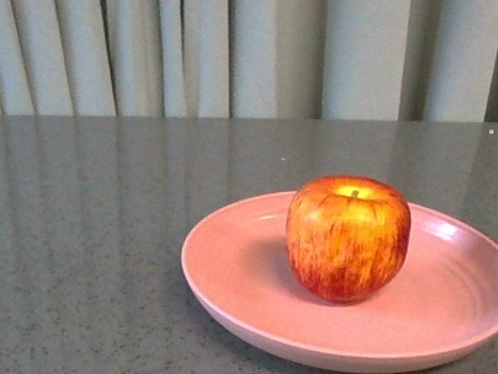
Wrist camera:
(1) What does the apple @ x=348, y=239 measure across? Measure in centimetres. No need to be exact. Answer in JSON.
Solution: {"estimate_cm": 7}
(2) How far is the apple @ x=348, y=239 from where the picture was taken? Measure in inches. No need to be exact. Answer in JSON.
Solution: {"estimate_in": 12}
